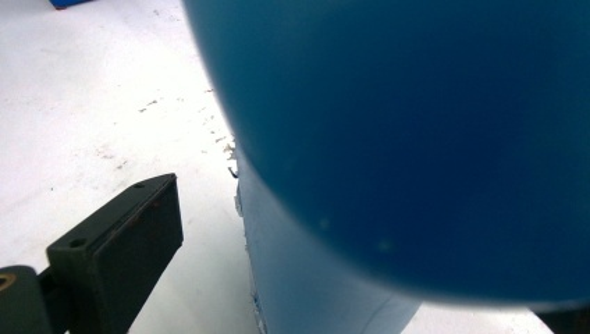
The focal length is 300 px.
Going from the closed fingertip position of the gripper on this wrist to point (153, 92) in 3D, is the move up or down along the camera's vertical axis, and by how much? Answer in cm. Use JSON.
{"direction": "up", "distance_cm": 6.5}

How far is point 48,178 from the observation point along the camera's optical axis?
0.186m

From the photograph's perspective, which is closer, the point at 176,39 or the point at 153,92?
the point at 153,92

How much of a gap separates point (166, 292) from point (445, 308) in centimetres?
14.2

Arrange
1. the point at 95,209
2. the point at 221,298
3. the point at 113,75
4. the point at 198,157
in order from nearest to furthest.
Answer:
the point at 221,298
the point at 95,209
the point at 198,157
the point at 113,75

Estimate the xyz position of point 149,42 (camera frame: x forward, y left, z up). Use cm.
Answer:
(28.0, 13.5, 11.6)

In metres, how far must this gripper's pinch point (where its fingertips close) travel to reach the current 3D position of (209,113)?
0.144

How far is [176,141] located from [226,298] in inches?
4.44

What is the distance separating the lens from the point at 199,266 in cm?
16.0

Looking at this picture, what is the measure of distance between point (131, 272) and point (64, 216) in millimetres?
137

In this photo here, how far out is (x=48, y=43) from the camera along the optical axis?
269 millimetres

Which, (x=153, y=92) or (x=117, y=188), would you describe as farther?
(x=153, y=92)

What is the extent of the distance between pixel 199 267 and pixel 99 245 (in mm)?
105

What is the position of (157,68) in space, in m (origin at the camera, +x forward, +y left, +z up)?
(0.256, 0.116, 0.083)

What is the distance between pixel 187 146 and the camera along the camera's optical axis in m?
0.207

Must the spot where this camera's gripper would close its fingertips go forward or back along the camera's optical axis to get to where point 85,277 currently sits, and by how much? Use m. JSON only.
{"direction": "back", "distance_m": 0.054}

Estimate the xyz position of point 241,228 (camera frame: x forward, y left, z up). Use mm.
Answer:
(174, 31, -36)

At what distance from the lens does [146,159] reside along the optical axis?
19.9 centimetres

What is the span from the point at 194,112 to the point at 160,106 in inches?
1.06

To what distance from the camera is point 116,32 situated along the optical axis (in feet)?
0.938

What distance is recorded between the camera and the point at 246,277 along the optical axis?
0.517ft

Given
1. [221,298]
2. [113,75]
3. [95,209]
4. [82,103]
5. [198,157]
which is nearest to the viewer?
[221,298]

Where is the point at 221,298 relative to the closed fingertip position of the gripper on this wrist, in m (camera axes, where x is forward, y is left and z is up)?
(0.038, 0.045, -0.059)

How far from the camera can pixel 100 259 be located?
0.198ft

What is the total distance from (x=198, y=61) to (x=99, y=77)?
0.262 ft

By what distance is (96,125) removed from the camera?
0.214 meters

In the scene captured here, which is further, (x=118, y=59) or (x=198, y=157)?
(x=118, y=59)
